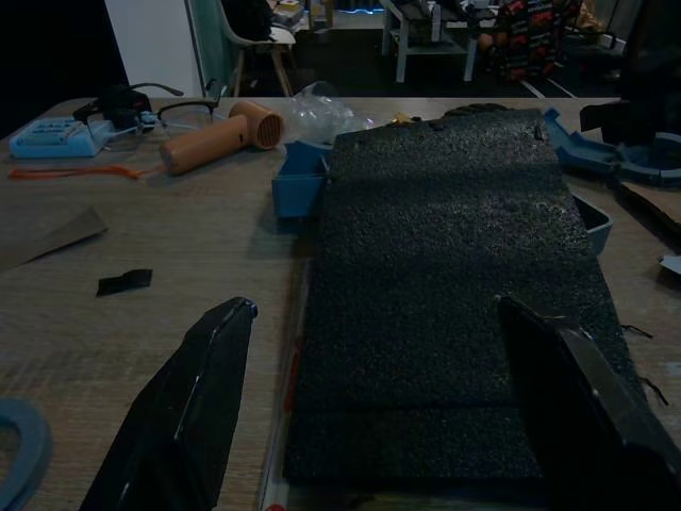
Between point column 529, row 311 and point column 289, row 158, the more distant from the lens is point column 289, row 158.
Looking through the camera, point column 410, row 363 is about 0.18 m away.
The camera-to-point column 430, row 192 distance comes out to 0.25 m.
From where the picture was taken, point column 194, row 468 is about 0.07 m away.
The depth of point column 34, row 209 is 0.35 m.
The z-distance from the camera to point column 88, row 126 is 0.43 m.
